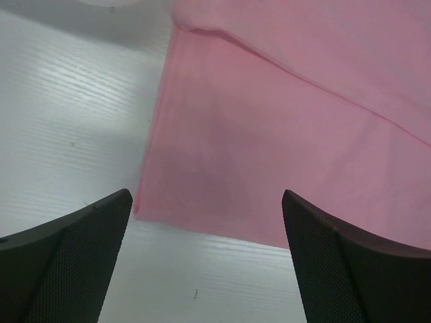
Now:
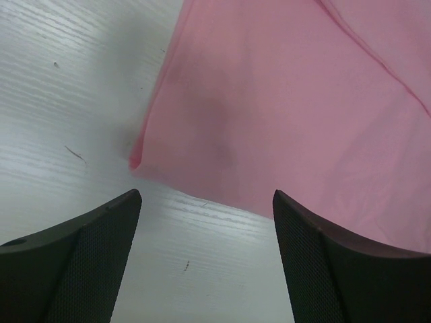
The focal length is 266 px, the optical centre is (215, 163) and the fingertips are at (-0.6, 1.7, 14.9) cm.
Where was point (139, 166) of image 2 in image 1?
[139, 209]
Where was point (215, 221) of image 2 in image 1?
[218, 251]
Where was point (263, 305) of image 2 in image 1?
out of view
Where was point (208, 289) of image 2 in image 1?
[220, 316]
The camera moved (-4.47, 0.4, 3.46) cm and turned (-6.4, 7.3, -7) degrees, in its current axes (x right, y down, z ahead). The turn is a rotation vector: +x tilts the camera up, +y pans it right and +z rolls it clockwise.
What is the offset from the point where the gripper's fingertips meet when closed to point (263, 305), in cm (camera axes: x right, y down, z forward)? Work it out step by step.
Same point in image 1: out of view, so can't triangulate
Estimated depth ≈ 31.5 cm
Right of the camera = (x - centre x) × depth / focal length = (263 - 215) × 31.5 / 266 = 5.7 cm
Down from the camera = (y - centre y) × depth / focal length = (305 - 163) × 31.5 / 266 = 16.8 cm
From the fingertips = (right, down, depth) - fingertips = (5.7, 16.8, 31.5) - (-0.6, 1.7, 14.9) = (6.3, 15.1, 16.6) cm
Between the fingers? no
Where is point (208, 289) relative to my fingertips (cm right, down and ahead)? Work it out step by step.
Same point in image 1: (220, 316)
Lens distortion: small
Without the rotation = (220, 316) rotated by (6.4, -7.3, 7) degrees = (171, 277)
Disparity in x = 171 - 208 = -37 px
Pixels from centre = 171 - 215 = -44 px
Depth = (focal length × move right - pixels from centre × move ahead) / disparity = (266 × (-4.47) - (-44) × 3.46) / (-37) = (-1189.02 - (-152.24)) / (-37) = -1036.78 / (-37) = 28.0 cm
Right of the camera = (x - centre x) × depth / focal length = (208 - 215) × 28.0 / 266 = -0.7 cm
Down from the camera = (y - centre y) × depth / focal length = (289 - 163) × 28.0 / 266 = 13.3 cm
From the fingertips = (right, down, depth) - fingertips = (-0.7, 13.3, 28.0) - (-0.6, 1.7, 14.9) = (-0.1, 11.6, 13.1) cm
Between the fingers? no
